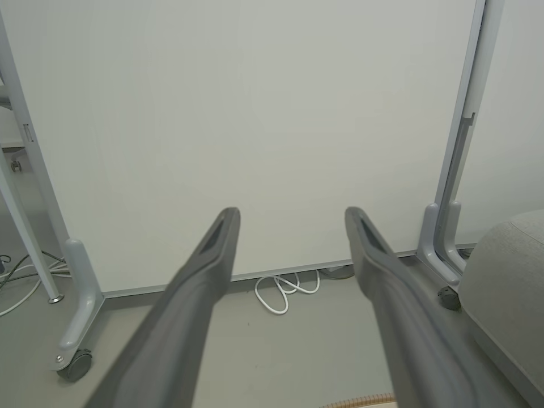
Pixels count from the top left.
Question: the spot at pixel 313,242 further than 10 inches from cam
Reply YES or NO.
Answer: YES.

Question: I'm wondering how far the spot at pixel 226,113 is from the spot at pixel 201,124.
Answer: 2.4 inches.

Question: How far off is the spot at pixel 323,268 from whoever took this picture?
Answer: 32.3 inches.

